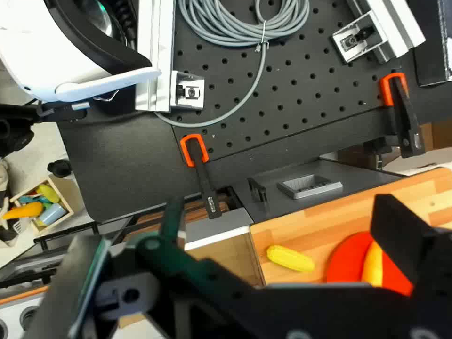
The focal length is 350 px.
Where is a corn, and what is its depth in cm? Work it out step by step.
Position in the image: (283, 255)
Edges: (267, 250), (313, 268)
Size in pixels = sqrt((313 - 267)^2 + (268 - 250)^2) = 49 px
True size: about 9.1 cm
Depth = focal length * true size / size in pixels = 350 * 9.1 / 49 = 65.0 cm
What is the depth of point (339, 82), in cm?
44.9
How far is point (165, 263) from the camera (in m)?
0.099
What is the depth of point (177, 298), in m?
0.094
